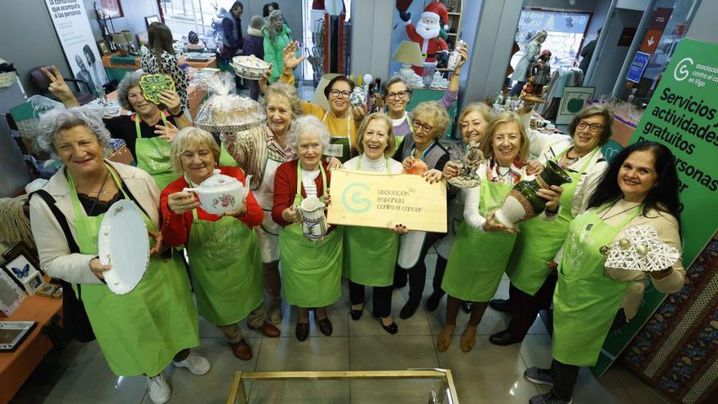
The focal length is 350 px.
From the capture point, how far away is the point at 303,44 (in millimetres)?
9797

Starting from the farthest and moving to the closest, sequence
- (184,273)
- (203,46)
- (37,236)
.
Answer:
1. (203,46)
2. (184,273)
3. (37,236)

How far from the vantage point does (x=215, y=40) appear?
8.71 meters

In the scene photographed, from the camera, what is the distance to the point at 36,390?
245 centimetres

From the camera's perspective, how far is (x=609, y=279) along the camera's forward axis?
188 centimetres

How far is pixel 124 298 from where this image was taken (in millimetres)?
1866

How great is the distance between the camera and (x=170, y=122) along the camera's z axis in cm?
249

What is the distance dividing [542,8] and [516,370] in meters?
8.36

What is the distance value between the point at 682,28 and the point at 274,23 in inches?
265

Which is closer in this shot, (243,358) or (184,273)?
(184,273)

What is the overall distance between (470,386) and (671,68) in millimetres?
2518

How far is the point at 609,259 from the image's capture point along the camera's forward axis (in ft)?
5.31

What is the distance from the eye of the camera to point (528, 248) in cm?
240

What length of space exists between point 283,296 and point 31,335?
1758 mm

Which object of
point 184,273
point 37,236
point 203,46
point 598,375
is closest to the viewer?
point 37,236

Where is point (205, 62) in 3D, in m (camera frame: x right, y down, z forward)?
(-3.11, -2.82, 7.15)

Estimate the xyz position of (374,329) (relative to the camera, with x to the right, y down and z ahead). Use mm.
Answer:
(128, 1081, 3000)

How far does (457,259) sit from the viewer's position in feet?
8.18

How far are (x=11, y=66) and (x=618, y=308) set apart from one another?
5.77 meters

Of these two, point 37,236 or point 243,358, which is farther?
point 243,358

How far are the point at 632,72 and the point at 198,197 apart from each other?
25.2 feet

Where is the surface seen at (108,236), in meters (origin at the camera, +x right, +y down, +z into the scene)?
(-1.12, 0.15, 1.58)

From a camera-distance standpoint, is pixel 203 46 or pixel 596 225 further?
pixel 203 46
